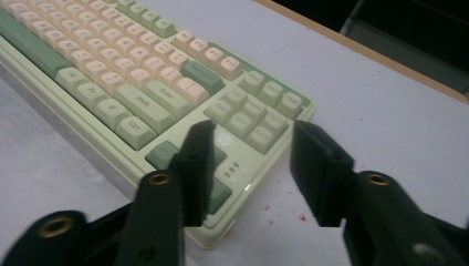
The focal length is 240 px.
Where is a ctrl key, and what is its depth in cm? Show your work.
Position in the image: (134, 131)
Edges: (123, 121), (147, 142)
Size in pixels = √((147 - 123)² + (142 - 121)²) = 32 px
Physical size ≈ 2.2 cm
Depth = focal length · physical size / size in pixels = 240 · 2.2 / 32 = 16.5 cm
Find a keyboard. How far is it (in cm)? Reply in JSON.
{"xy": [132, 80], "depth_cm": 19.2}
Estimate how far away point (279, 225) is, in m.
0.17
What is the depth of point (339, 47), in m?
0.39
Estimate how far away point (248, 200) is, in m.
0.16
